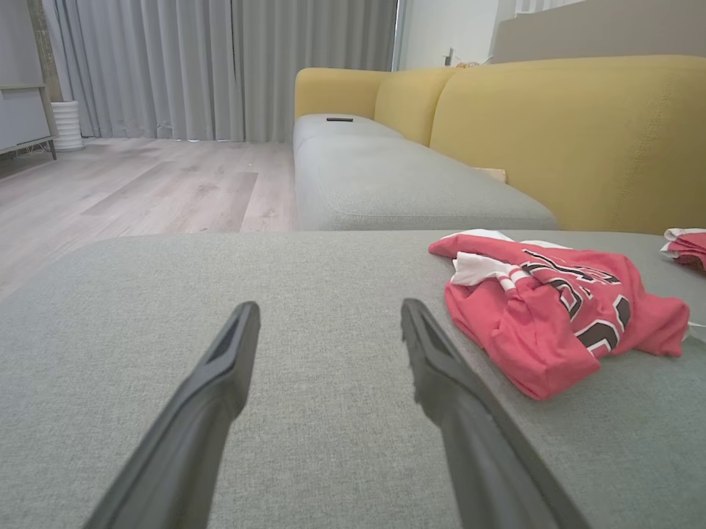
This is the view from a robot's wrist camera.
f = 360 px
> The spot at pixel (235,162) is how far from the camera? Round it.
2.8 metres
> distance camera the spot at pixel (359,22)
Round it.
3.5 metres
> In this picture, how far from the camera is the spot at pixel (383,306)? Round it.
0.3 metres
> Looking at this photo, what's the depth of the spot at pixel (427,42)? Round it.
2.7 metres
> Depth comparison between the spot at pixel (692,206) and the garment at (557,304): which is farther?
The spot at pixel (692,206)
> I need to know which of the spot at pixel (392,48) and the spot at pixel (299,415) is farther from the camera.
The spot at pixel (392,48)
